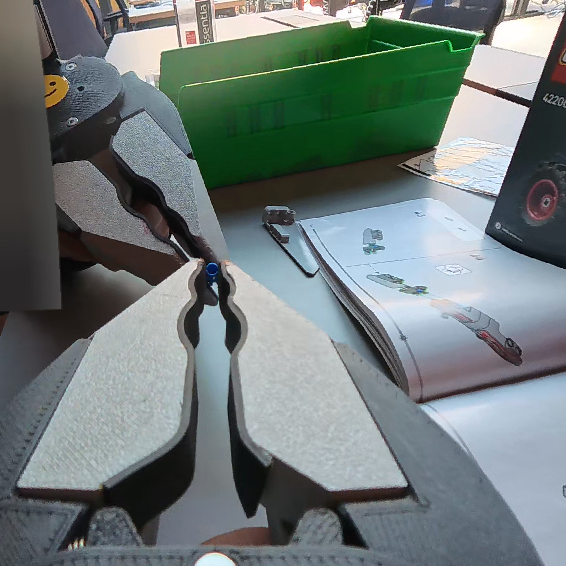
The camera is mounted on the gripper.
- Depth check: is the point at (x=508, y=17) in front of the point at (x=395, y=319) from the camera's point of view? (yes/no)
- no
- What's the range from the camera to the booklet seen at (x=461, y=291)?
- It's 0.254 m away.
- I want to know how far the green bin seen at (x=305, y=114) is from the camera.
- Around 0.401 m.
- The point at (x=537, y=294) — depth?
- The depth is 0.246 m.
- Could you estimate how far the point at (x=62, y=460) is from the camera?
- It's about 0.061 m away.
